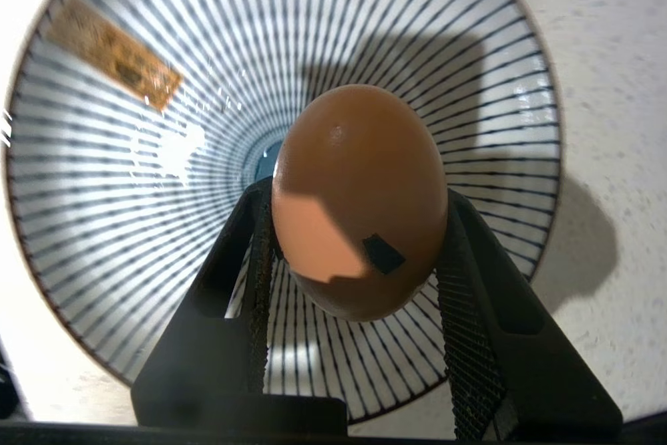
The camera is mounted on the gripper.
**Grasp planning: width of the tan label (inches)? Number only.**
0.5

**From the camera, how far is the striped plate (inches)? Number only.**
5.7

